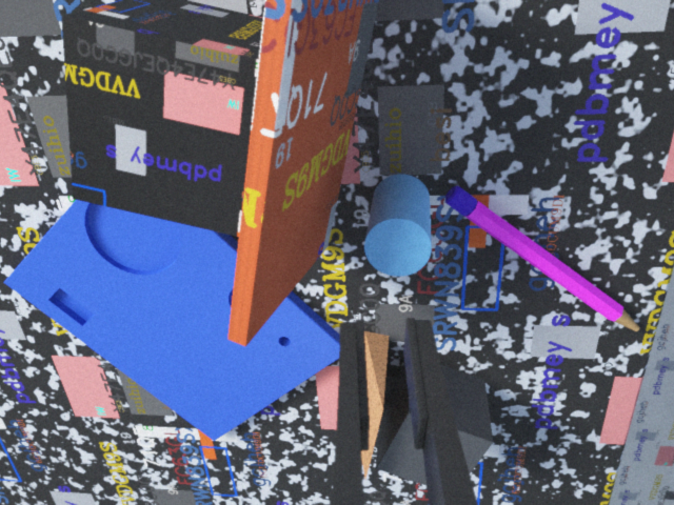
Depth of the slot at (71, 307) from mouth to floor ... 0.5cm
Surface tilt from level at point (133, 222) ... 0°
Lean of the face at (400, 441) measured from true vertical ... 89°
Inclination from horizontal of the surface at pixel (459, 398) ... 90°
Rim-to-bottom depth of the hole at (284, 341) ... 0.7cm
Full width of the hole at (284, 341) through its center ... 0.7cm
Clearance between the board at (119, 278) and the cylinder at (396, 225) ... 7.0cm
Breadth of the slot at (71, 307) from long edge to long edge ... 1.4cm
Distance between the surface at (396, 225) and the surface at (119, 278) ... 17.3cm
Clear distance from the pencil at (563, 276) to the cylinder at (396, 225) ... 0.7cm
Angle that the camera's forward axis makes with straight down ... 31°
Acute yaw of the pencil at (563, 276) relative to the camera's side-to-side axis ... 35°
